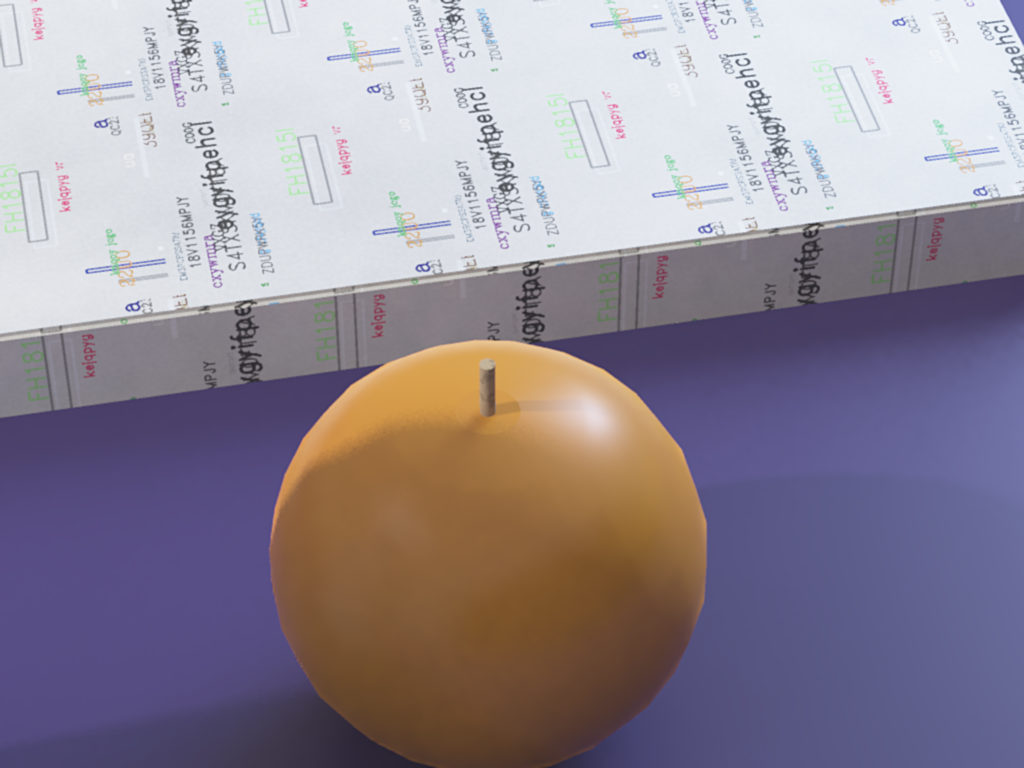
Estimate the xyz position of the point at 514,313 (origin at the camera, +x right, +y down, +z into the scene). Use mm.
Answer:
(0, -13, 588)

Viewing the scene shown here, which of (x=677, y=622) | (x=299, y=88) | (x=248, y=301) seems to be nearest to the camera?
(x=677, y=622)

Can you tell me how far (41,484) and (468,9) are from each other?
140 millimetres

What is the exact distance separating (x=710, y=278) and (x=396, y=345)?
6.1 centimetres

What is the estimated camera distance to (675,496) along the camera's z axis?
493 mm

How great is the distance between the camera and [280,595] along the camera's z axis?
0.498m

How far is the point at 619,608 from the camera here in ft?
1.580

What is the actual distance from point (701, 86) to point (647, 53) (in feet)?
0.048

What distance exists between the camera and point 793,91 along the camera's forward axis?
61.7 cm

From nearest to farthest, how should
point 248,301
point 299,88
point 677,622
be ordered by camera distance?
point 677,622 < point 248,301 < point 299,88

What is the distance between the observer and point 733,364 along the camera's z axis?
0.590m

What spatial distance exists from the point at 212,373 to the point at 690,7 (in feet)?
0.428

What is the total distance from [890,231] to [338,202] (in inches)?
4.13

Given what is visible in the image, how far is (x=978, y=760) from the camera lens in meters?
0.521

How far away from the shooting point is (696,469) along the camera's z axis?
1.870 ft

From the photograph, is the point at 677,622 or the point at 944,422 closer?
the point at 677,622

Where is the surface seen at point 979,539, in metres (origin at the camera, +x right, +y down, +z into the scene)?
(0.083, 0.028, 0.557)

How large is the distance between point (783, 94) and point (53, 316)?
151 millimetres

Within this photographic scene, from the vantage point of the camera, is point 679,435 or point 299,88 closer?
point 679,435

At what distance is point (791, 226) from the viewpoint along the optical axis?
1.930 ft

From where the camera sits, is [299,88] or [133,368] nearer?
[133,368]

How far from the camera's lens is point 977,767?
52.0cm

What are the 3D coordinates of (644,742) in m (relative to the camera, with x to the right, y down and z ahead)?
(0.022, 0.060, 0.524)
